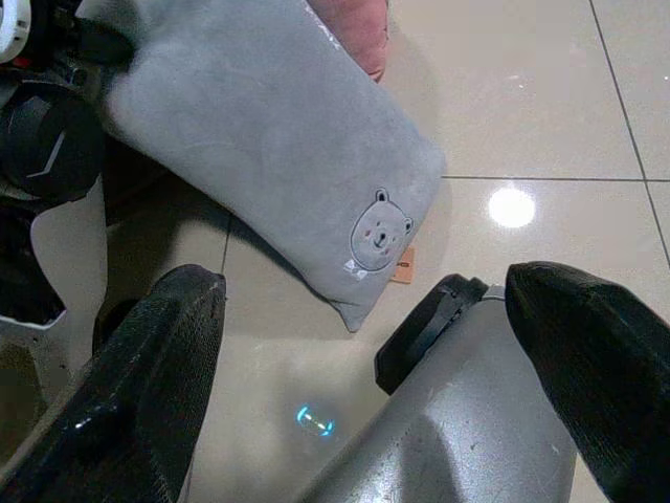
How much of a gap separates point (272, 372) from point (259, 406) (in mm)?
42

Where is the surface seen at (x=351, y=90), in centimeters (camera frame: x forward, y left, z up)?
(43.0, -1.7, 15.8)

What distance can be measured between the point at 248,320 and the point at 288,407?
119mm

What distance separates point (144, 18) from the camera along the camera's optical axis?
32.1 centimetres

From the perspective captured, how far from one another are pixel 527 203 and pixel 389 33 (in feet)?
1.204

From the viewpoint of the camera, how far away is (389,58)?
0.685 meters

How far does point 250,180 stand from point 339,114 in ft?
0.360

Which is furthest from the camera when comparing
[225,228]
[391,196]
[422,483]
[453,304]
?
[225,228]

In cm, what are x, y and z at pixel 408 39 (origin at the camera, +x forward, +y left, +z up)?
(70.5, -12.4, 34.6)

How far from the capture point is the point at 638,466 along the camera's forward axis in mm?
65

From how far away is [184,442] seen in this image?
75 millimetres

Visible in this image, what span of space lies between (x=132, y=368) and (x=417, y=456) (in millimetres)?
102

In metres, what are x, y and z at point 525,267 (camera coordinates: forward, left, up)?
(0.096, -0.043, -0.005)

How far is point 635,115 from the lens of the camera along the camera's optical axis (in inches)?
24.38

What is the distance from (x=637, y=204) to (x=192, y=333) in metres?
0.651

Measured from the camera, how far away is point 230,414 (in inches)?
20.23

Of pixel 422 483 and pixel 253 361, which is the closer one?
pixel 422 483

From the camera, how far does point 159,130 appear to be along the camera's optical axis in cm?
36.3

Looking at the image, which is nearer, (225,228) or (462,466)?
(462,466)

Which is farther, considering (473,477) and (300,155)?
(300,155)

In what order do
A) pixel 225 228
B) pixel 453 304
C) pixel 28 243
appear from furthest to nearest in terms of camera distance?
pixel 225 228 > pixel 28 243 > pixel 453 304

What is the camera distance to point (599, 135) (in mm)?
611

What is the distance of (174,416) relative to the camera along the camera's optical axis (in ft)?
0.231
